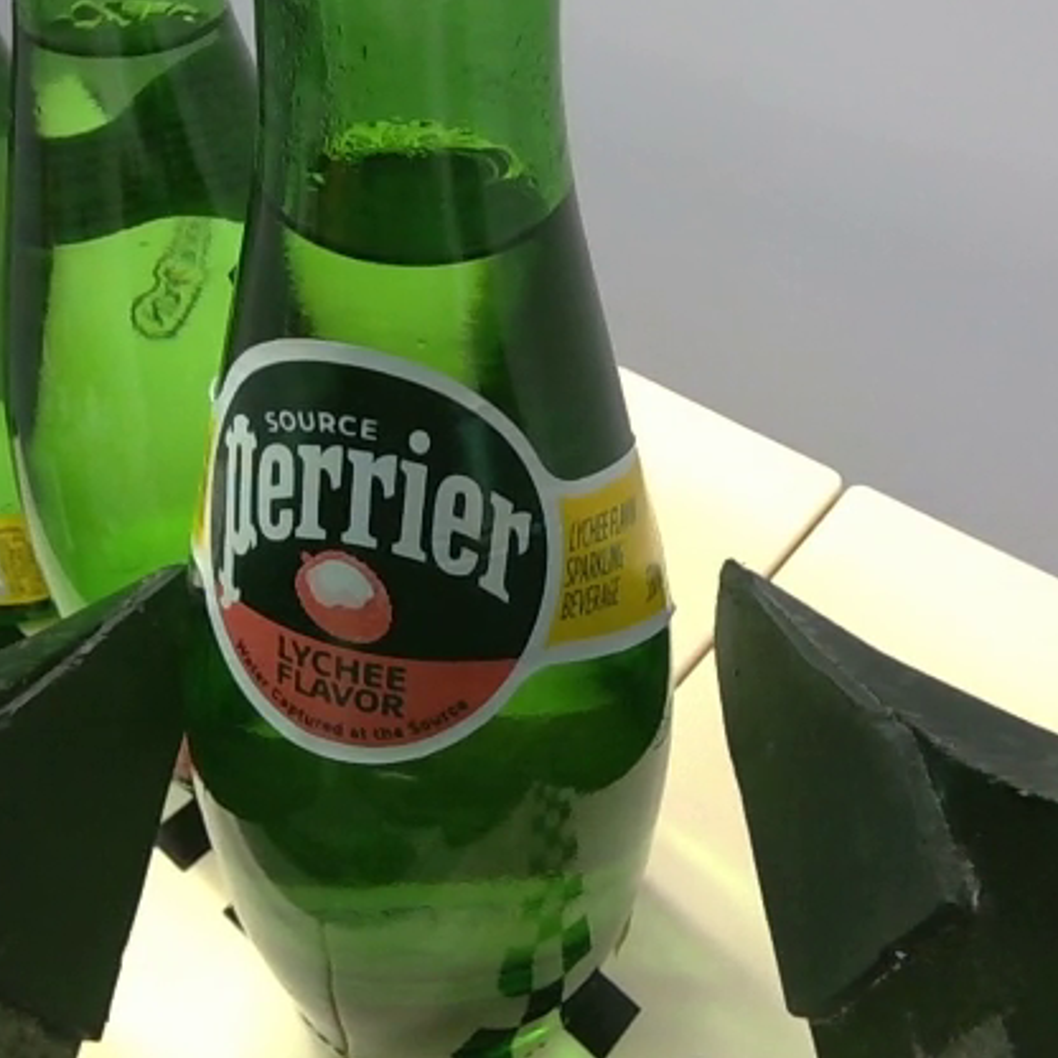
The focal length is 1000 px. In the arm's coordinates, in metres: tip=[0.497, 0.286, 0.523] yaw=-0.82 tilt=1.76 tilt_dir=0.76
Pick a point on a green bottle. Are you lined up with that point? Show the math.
Green bottle: pixel (130, 161)
Going straight down, the gripper lands at: (447, 860)
Error right in the image ≈ -0.046 m
Error up in the image ≈ 0.031 m
Image right, in the arm's axes = (cos(yaw), sin(yaw)) = (cos(-0.82), sin(-0.82)) = (0.682, -0.731)
Image up, in the arm's axes = (-sin(yaw), cos(yaw)) = (0.731, 0.682)
Move = error right · image right + error up · image up = -0.046 · (0.682, -0.731) + 0.031 · (0.731, 0.682) = (-0.009, 0.055) m
Goal = tip + move = (0.497, 0.286) + (-0.009, 0.055) = (0.488, 0.341) m
Length of the move = √((-0.009)² + 0.055²) = 0.056 m
Lined up (within 0.02 m)? 0.056 ≥ 0.02, so no
